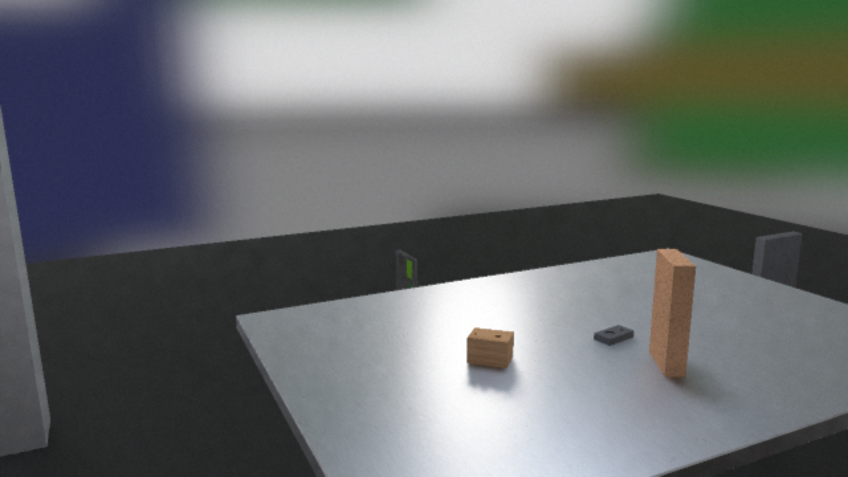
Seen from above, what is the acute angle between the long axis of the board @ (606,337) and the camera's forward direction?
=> 55 degrees
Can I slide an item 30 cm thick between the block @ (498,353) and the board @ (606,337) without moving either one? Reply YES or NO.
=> NO
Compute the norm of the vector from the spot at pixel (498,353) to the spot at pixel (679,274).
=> 30 cm
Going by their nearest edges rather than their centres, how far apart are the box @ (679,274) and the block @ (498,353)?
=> 23 cm
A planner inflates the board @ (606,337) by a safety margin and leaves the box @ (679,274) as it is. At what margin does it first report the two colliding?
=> 6 cm
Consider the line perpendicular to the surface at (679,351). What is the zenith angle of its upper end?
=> 90 degrees
